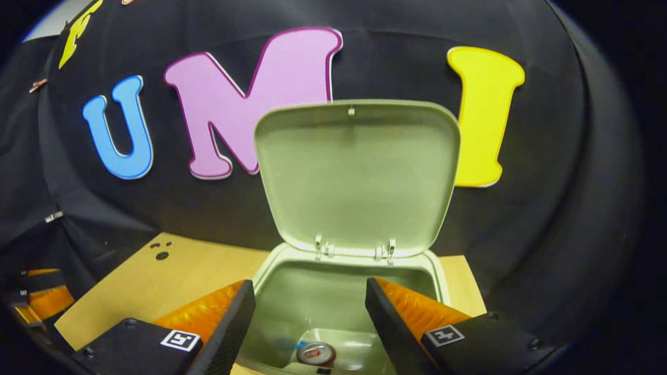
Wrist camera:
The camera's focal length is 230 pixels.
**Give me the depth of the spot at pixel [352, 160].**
20 centimetres

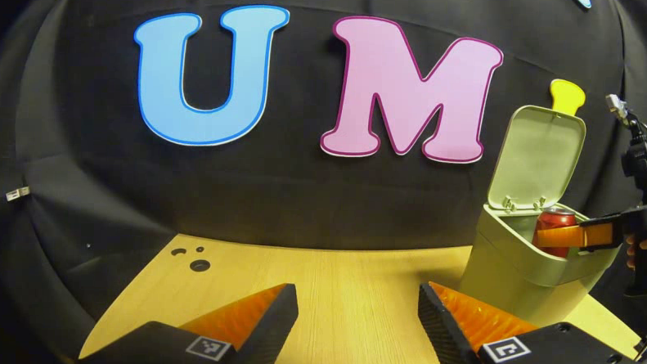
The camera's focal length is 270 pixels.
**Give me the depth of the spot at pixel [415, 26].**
39 centimetres

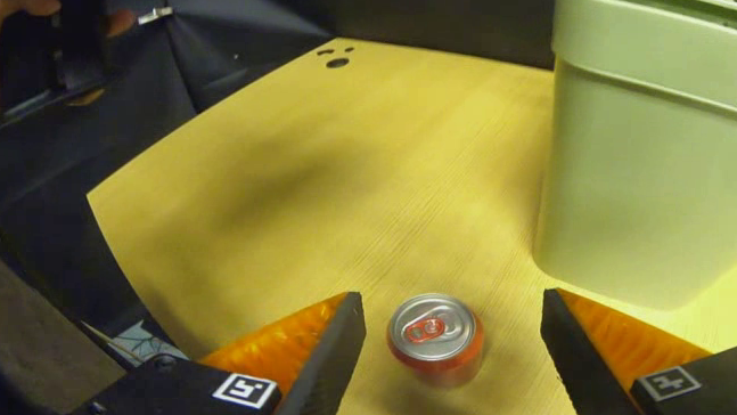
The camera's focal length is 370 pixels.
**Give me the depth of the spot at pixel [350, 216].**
42 centimetres

